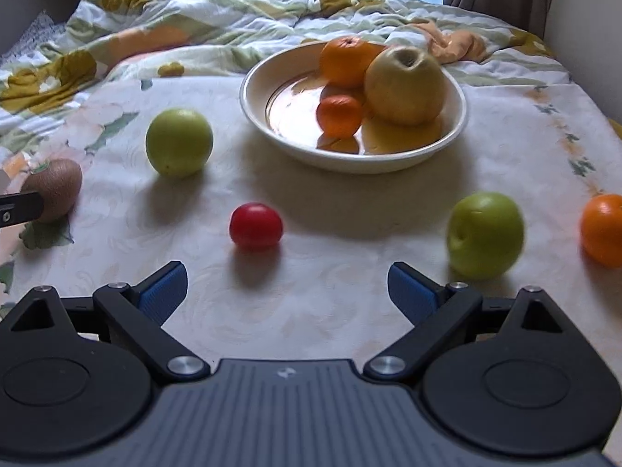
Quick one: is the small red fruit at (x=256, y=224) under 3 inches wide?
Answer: yes
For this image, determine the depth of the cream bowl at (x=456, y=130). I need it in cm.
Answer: 23.0 centimetres
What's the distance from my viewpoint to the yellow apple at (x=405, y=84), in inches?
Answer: 9.8 inches
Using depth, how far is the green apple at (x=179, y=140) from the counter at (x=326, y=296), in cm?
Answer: 14.7 centimetres
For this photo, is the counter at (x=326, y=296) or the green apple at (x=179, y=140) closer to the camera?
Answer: the counter
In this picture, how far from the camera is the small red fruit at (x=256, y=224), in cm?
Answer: 20.3 centimetres
